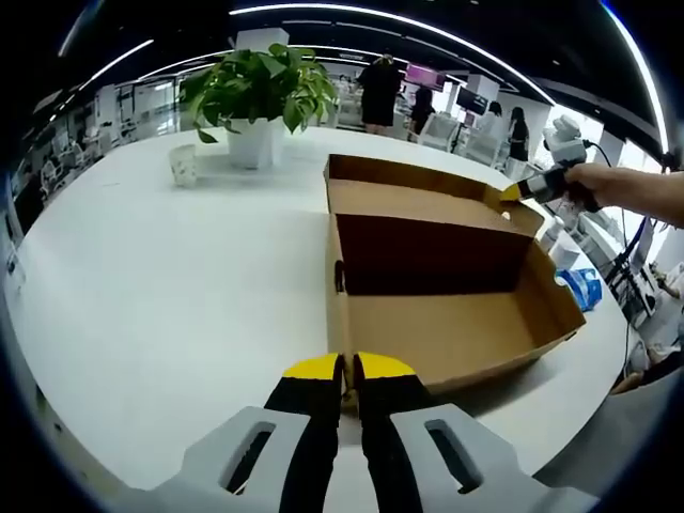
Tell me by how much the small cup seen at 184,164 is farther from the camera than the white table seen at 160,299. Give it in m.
roughly 0.161 m
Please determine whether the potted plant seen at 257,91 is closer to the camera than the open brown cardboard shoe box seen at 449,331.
no
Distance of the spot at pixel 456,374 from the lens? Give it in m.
roughly 0.172 m
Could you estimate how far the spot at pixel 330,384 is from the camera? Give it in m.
roughly 0.080 m
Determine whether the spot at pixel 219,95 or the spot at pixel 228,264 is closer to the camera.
the spot at pixel 228,264
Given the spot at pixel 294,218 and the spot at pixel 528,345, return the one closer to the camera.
the spot at pixel 528,345
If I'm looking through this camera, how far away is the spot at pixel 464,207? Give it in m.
roughly 0.311 m
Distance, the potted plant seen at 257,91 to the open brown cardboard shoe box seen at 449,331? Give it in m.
roughly 0.481 m
